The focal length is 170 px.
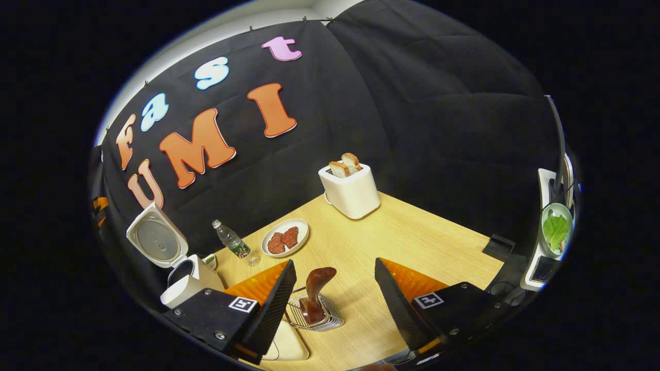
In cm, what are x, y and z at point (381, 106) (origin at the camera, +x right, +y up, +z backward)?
(26.7, 49.8, -76.0)

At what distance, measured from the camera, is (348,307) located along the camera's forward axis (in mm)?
254

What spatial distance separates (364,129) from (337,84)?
0.319m

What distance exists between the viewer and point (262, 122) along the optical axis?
0.658m

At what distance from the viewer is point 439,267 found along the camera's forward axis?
0.251 meters

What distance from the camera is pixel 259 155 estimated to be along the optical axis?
0.699 meters

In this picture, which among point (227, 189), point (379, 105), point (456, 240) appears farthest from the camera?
point (379, 105)

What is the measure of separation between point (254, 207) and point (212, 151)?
1.229 ft

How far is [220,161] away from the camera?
2.058 ft

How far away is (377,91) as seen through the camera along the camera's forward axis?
716 mm

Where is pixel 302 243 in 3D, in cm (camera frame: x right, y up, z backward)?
(-9.1, -19.7, -49.3)

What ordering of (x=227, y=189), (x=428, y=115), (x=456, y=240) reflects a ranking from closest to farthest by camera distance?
1. (x=456, y=240)
2. (x=428, y=115)
3. (x=227, y=189)

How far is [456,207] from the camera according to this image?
67.3 centimetres

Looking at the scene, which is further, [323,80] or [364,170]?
[323,80]

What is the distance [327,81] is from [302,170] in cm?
55.1

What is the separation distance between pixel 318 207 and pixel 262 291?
608 mm

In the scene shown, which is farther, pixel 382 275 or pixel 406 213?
pixel 406 213

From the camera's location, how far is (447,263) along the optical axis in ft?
0.816

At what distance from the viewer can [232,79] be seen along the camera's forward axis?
515 mm

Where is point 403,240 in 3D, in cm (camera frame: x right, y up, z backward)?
(17.8, -14.4, -36.6)

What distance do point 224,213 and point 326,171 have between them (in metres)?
0.569

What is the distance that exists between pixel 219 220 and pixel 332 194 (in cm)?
61.2
